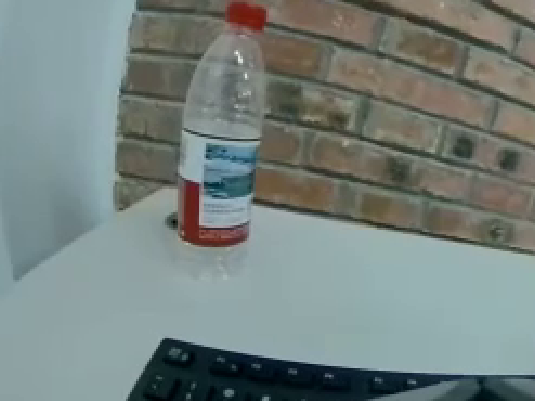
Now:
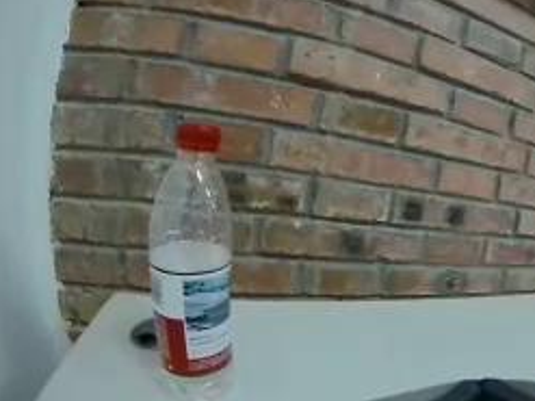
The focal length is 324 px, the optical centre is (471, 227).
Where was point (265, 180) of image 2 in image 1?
[319, 95]
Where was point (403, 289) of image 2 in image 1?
[445, 229]
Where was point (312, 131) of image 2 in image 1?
[370, 52]
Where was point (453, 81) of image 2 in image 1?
[520, 19]
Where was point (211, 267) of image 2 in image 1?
[236, 136]
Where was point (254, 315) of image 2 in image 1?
[290, 223]
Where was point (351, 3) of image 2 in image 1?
out of view
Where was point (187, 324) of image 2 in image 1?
[203, 188]
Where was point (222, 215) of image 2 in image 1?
[257, 89]
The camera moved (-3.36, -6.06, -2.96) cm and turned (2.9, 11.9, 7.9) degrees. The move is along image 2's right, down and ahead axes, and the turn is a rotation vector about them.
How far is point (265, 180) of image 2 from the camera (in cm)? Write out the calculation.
Match in image 1: (319, 95)
Lens distortion: too large to triangulate
Estimated depth ≈ 37.9 cm
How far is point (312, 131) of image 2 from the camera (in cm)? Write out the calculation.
Match in image 1: (370, 52)
Lens distortion: too large to triangulate
Estimated depth ≈ 39.5 cm
